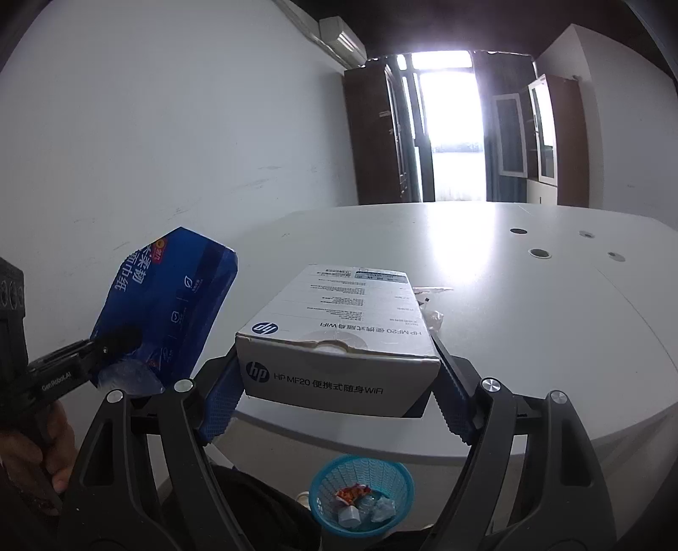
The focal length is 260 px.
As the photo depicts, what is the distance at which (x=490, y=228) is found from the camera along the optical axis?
70.4cm

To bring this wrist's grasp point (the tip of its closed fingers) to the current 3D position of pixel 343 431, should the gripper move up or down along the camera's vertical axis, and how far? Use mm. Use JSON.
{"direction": "down", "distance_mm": 120}

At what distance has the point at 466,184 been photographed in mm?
3054

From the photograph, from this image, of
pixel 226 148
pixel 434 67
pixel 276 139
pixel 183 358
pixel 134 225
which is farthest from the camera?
pixel 434 67

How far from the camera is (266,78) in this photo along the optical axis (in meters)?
1.126

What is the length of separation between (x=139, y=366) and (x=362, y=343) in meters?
0.172

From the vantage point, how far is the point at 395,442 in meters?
0.194

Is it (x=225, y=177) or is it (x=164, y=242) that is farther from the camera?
(x=225, y=177)

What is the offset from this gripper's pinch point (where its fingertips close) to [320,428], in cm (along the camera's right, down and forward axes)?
(-1.7, 12.1, 9.3)

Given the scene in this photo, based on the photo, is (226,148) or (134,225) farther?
(226,148)

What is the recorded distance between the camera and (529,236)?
0.600 metres

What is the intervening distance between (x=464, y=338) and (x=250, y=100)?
1.327 m

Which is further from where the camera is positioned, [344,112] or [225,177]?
[344,112]

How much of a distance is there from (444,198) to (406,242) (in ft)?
9.916

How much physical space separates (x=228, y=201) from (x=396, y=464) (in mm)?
1123

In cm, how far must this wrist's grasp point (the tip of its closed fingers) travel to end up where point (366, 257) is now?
50.8

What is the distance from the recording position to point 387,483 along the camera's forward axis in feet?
1.944

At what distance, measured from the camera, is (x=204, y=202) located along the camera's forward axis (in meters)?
0.895

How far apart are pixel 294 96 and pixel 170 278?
1.669 m

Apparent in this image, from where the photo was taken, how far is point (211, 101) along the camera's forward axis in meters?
0.831

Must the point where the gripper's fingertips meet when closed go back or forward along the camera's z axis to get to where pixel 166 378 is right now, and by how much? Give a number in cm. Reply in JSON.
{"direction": "forward", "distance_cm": 2.6}

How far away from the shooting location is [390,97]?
6.658 ft

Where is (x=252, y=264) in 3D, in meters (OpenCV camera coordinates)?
(-0.239, -0.011, 0.711)

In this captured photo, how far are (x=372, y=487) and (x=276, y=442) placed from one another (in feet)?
1.453

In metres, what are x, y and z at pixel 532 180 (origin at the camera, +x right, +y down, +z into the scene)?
(2.173, -0.983, 2.183)

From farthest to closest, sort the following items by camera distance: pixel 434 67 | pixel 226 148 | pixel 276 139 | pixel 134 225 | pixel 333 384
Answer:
pixel 434 67 > pixel 276 139 > pixel 226 148 > pixel 134 225 > pixel 333 384

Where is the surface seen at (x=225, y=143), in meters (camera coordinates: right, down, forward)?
(-0.478, -0.535, 0.951)
